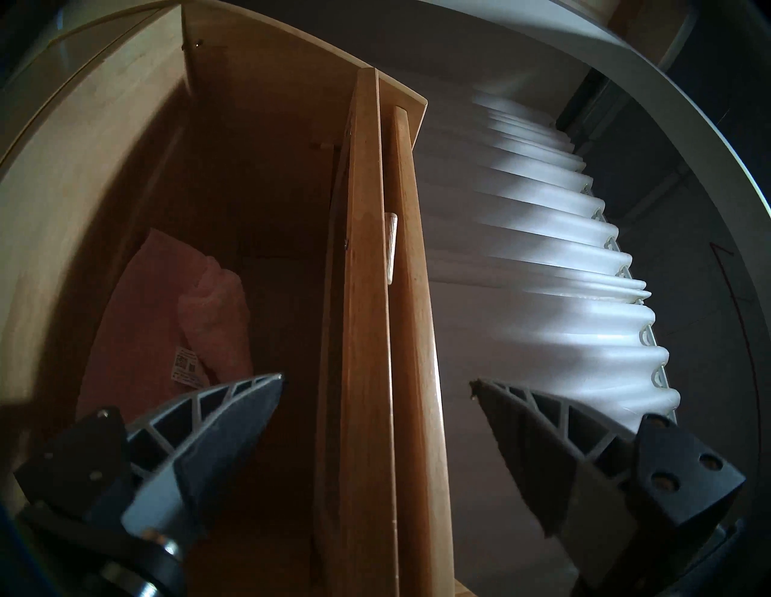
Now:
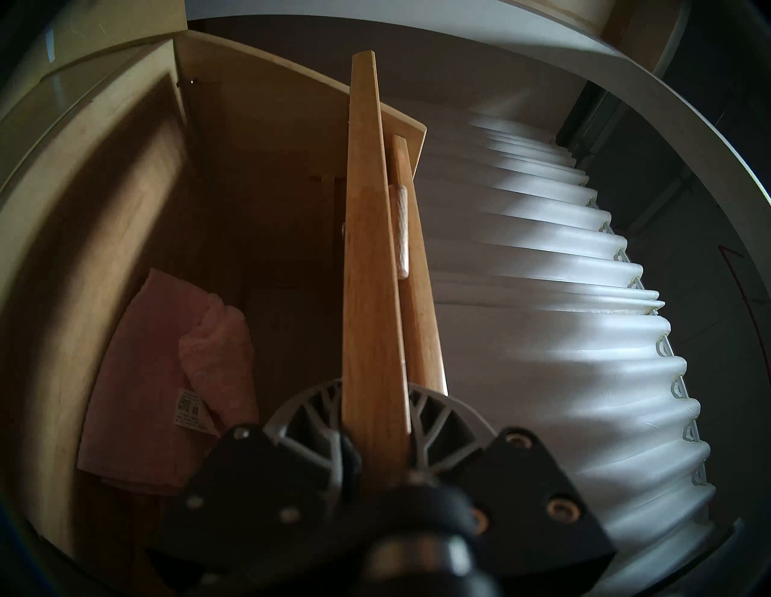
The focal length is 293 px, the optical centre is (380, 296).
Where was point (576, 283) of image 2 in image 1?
[566, 268]
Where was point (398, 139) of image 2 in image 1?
[398, 110]
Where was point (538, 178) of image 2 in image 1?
[535, 162]
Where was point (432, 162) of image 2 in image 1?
[430, 138]
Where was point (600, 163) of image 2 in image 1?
[599, 151]
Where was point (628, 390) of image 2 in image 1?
[610, 375]
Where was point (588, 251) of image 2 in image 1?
[580, 237]
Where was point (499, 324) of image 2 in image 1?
[488, 304]
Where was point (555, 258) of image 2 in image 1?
[547, 242]
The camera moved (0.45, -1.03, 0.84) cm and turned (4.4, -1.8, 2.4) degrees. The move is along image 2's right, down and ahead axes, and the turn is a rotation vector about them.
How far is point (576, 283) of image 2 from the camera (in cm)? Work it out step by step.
Match in image 1: (566, 268)
Lens distortion: too large to triangulate
Depth ≈ 147.9 cm
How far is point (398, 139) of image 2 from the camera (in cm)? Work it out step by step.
Match in image 1: (398, 110)
Lens distortion: too large to triangulate
Depth ≈ 24.8 cm
